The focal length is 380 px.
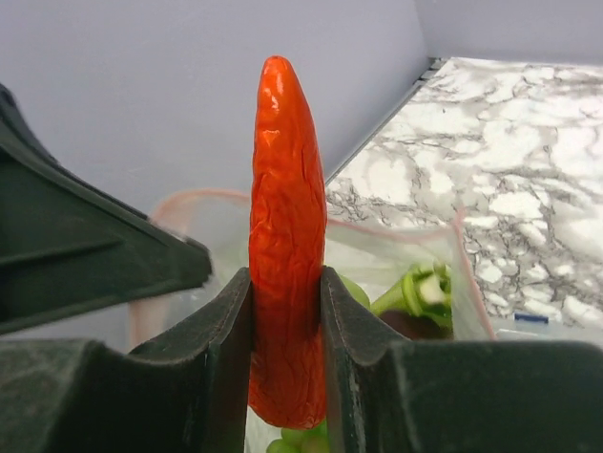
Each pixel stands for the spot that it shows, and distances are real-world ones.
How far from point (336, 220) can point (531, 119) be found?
0.303 meters

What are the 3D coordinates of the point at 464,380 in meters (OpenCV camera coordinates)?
(0.014, 0.013, 0.032)

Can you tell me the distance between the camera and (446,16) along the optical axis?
63.5 cm

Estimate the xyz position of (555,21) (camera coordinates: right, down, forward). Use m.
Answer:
(0.356, -0.286, 0.515)

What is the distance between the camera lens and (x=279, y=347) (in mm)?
126

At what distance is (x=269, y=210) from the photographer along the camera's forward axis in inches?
4.48

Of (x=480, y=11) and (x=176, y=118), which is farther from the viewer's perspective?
(x=480, y=11)

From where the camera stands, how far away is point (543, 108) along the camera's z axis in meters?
0.511

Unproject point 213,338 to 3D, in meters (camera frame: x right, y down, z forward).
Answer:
(-0.019, 0.024, 0.081)

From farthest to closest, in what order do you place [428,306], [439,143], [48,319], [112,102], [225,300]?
[439,143] > [112,102] > [428,306] > [48,319] > [225,300]

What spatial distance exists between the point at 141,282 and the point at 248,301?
52mm

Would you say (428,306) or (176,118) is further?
(176,118)

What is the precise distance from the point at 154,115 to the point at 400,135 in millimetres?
375

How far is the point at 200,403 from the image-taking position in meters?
0.062

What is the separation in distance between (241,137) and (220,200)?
10.1 cm

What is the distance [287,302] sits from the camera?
12.2 centimetres

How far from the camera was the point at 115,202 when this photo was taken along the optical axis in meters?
0.145

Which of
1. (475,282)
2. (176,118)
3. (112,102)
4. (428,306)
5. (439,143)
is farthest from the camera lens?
(439,143)

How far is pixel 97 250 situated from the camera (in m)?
0.139

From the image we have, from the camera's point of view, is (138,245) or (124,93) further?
(124,93)

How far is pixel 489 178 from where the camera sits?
0.482m

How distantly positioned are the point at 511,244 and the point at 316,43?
1.314 ft

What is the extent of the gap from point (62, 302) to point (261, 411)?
8.2 centimetres
